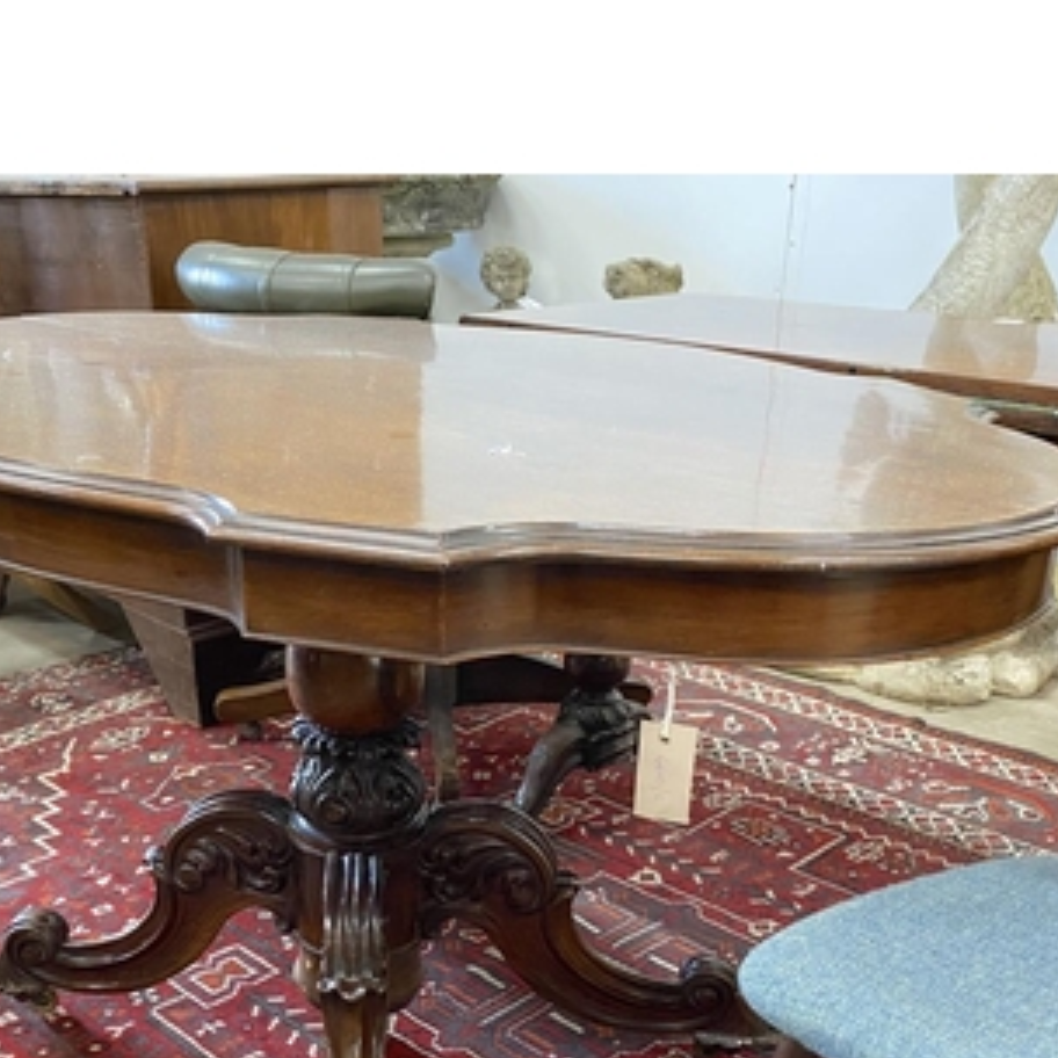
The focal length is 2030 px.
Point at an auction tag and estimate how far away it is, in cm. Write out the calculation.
Pixel: (666, 767)
Opposite edges: (662, 819), (669, 683)
Size in pixels = √((669 - 662)² + (819 - 683)²) = 136 px
True size ≈ 17.8 cm
Depth = focal length · true size / size in pixels = 2030 · 17.8 / 136 = 265.7 cm
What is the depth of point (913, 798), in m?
2.834
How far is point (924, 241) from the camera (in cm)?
356.0
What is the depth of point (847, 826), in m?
2.741
